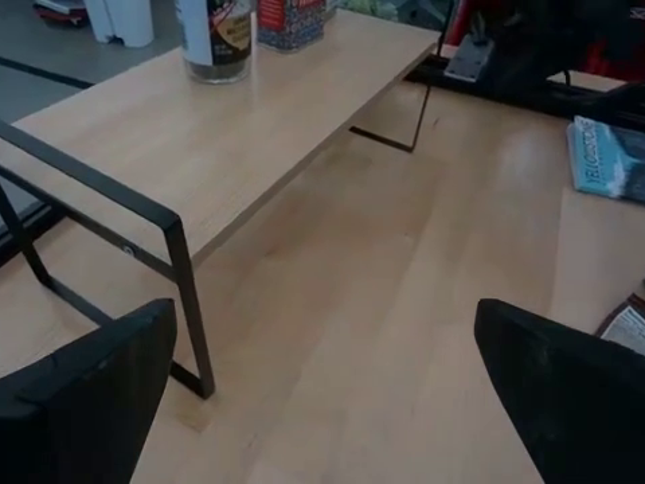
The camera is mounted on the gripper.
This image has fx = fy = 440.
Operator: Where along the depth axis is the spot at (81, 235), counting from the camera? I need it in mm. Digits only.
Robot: 423
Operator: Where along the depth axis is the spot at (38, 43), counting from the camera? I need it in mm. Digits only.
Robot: 2463
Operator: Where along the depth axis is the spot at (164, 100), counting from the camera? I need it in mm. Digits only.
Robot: 337
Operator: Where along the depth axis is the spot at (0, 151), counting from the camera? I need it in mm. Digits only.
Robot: 274
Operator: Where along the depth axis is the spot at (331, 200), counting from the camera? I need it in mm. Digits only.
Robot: 492
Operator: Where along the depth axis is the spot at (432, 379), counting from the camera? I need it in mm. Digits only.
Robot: 349
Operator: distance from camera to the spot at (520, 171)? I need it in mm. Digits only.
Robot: 559
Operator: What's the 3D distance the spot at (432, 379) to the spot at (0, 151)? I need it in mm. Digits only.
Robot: 354
